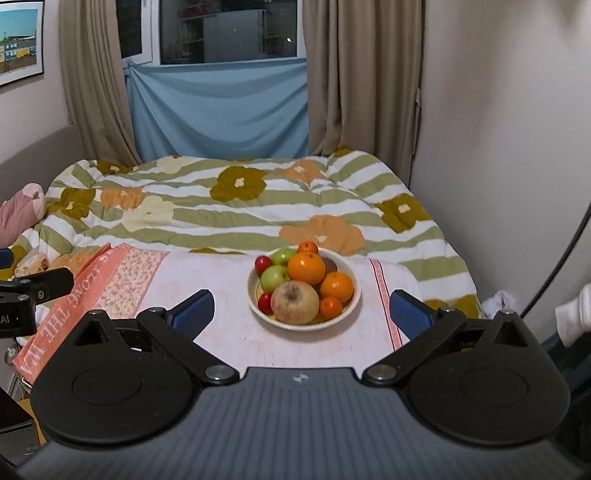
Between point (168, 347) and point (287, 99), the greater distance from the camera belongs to point (287, 99).
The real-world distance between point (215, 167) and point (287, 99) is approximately 63 cm.
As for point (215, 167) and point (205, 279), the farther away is point (215, 167).
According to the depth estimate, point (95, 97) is 120 cm from the camera.
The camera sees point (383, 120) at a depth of 141 cm.
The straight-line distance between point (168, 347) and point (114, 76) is 178 cm.
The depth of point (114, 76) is 117 cm.
